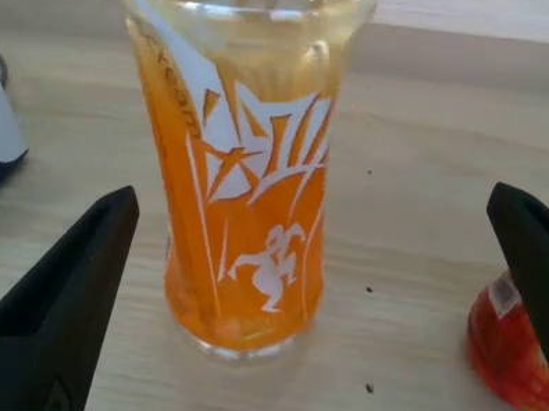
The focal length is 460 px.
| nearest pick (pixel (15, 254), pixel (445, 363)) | Pixel (445, 363) |
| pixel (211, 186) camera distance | 0.14 m |
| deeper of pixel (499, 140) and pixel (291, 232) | Pixel (499, 140) |
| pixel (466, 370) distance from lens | 0.21 m |
